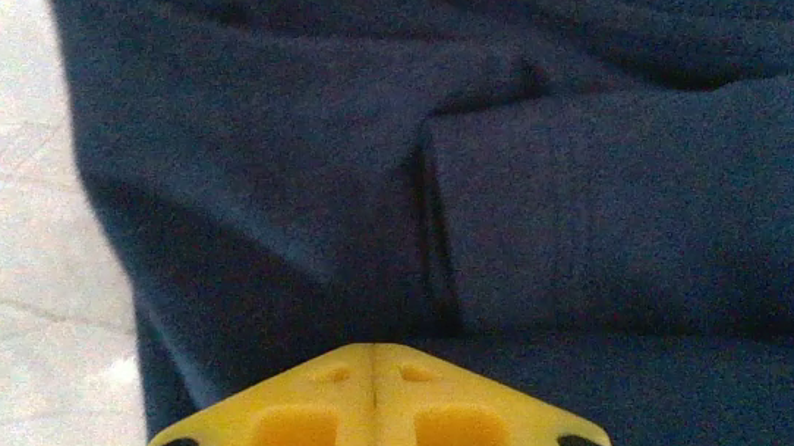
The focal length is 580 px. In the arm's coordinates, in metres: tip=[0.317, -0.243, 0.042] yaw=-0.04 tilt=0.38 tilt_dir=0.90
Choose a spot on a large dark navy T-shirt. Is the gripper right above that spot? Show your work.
Large dark navy T-shirt: pixel (352, 99)
Going straight down, the gripper lands at: (364, 352)
Offset right in the image ≈ -0.002 m
Offset up in the image ≈ 0.044 m
Image right, in the arm's axes = (cos(yaw), sin(yaw)) = (cos(-0.04), sin(-0.04)) = (0.999, -0.040)
Image up, in the arm's axes = (-sin(yaw), cos(yaw)) = (0.040, 0.999)
Move = offset right × image right + offset up × image up = -0.002 × (0.999, -0.040) + 0.044 × (0.040, 0.999) = (0.000, 0.044) m
New position = tip + move = (0.317, -0.243) + (0.000, 0.044) = (0.317, -0.199) m
Distance to move = √(0.000² + 0.044²) = 0.044 m
Lined up (within 0.02 m)? 0.044 ≥ 0.02, so no
